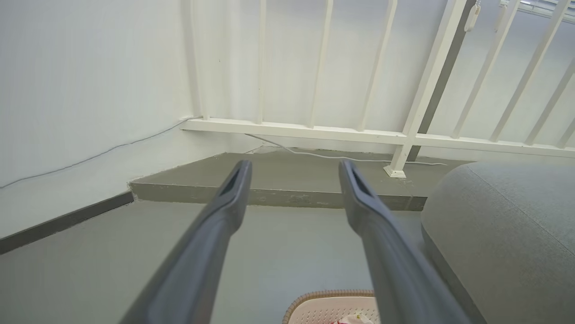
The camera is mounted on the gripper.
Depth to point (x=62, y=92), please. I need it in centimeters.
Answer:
48.3
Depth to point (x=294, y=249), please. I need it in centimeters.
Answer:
62.9
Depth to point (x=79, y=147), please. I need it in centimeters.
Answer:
55.3
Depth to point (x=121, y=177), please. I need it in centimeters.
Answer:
67.0
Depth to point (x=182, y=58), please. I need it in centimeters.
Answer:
66.0
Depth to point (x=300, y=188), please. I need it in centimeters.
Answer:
76.3
